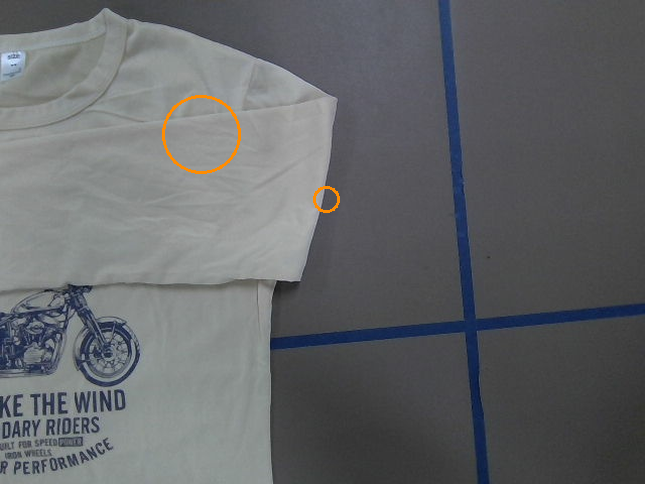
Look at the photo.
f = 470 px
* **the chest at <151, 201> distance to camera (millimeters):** 385
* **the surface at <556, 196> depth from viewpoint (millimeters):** 409
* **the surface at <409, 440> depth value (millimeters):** 392
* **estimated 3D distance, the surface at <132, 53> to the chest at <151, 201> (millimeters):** 127
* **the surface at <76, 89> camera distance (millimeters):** 389
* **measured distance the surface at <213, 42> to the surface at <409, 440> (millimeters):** 374
